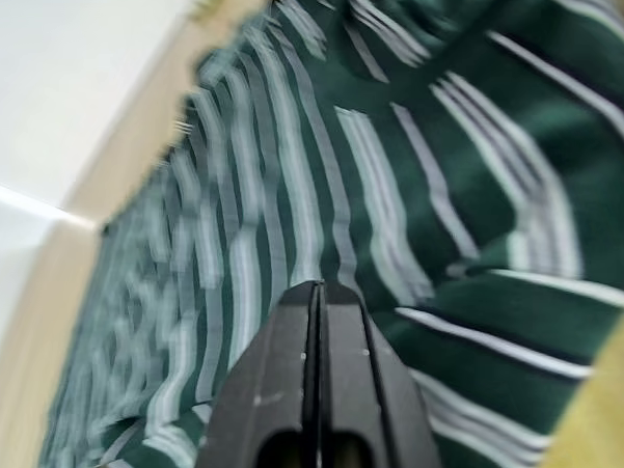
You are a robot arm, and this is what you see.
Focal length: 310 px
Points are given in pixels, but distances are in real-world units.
Measure the straight-line distance from the spot at pixel (407, 273) to the spot at pixel (130, 307). Tell me briefly. Approximately 28.1 centimeters.
Measure the straight-line distance from the spot at pixel (453, 265) to the spot at pixel (488, 126). Tell me briefly. Approximately 4.9 centimeters.
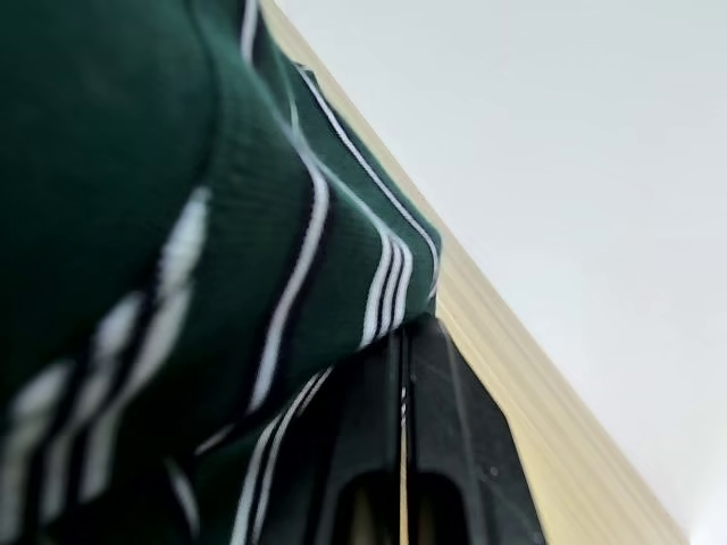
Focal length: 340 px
Measure the straight-line distance from the spot at pixel (266, 175) to the spot at pixel (114, 281). Tell me briefly. Approximately 2.2 centimeters.
Measure the straight-line distance from the spot at pixel (397, 340) to the spot at pixel (478, 395). Tell me briefly. Approximately 1.9 centimeters.
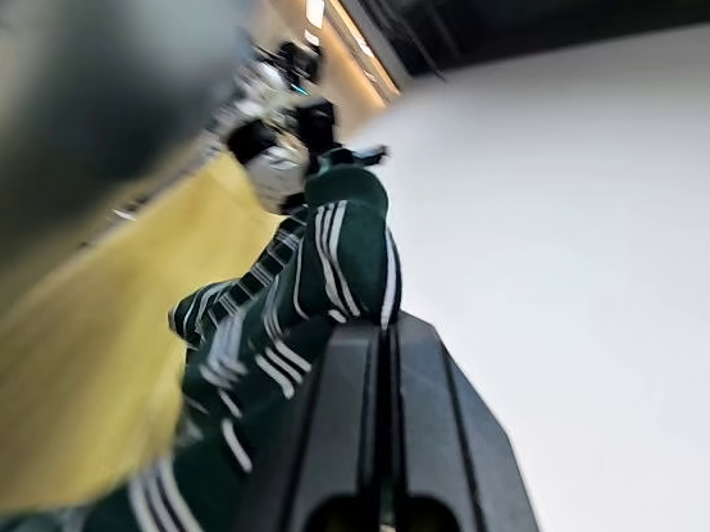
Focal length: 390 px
Measure the straight-line distance from the spot at pixel (114, 3) to the spot at pixel (272, 442). Tell me briefly. Approximately 24.6 centimeters.
Measure the straight-line distance from the spot at pixel (42, 194) to the spot at pixel (86, 127). Tell me briefly. Approximately 5.5 centimeters.
